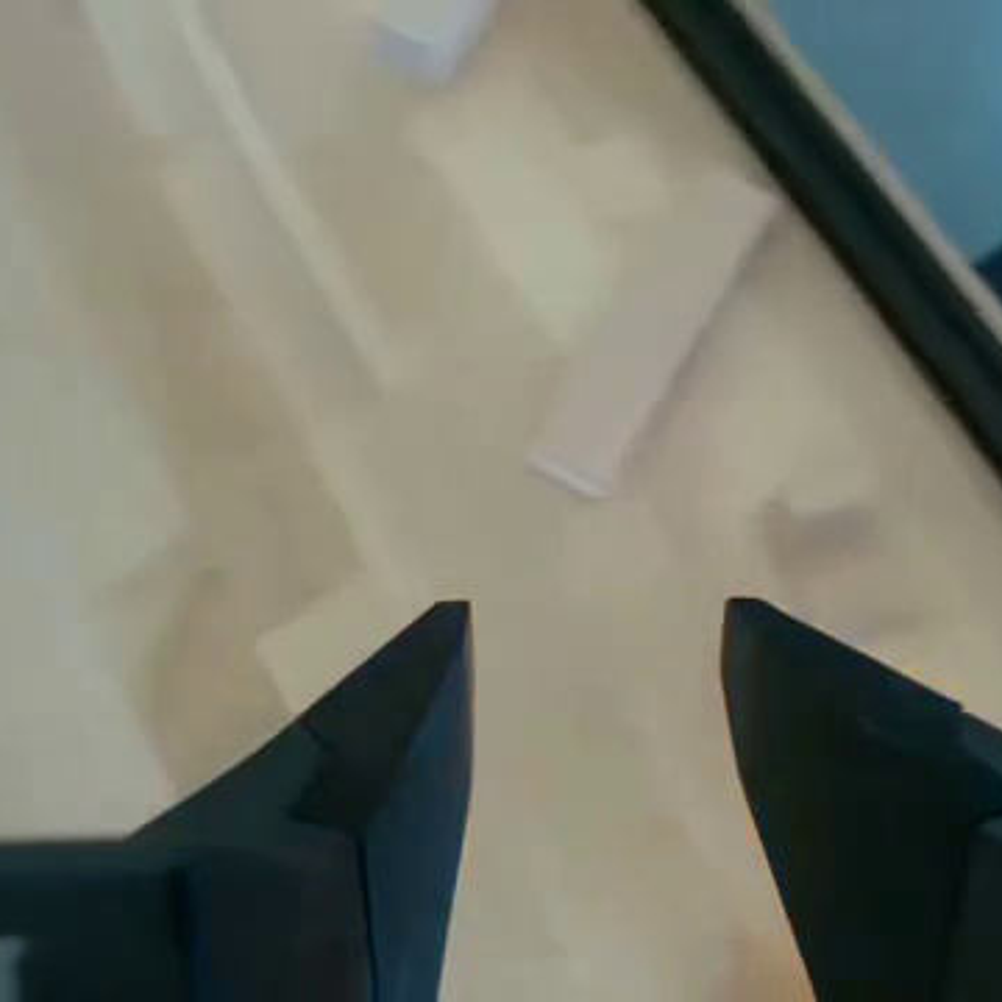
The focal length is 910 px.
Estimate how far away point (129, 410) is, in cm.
33.5
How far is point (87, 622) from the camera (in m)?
0.321
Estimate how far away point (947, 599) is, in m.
0.294
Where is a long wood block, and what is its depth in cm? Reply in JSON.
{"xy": [649, 377], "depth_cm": 30.6}
